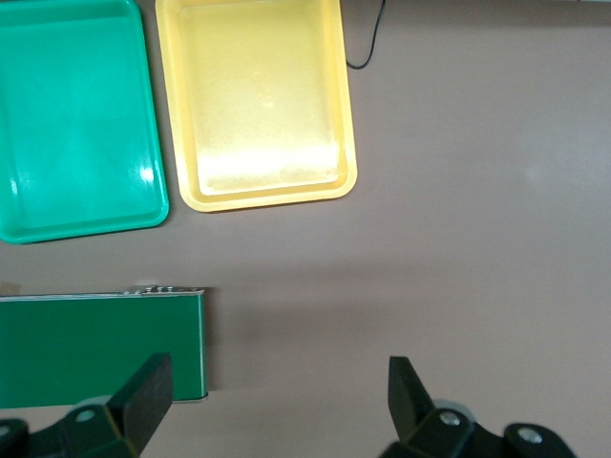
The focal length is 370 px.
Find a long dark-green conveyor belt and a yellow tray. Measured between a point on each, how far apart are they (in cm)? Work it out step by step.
Long dark-green conveyor belt: at (95, 347), depth ≈ 50.7 cm
Yellow tray: at (255, 106), depth ≈ 56.6 cm
Difference across the image ≈ 41.2 cm
Depth difference = 56.6 - 50.7 = 5.9 cm
Total distance = √(difference across the image² + depth difference²) = √(41.2² + 5.9²) = 41.6 cm
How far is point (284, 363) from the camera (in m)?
0.59
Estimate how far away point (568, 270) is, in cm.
61.7
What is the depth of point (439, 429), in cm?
9.9
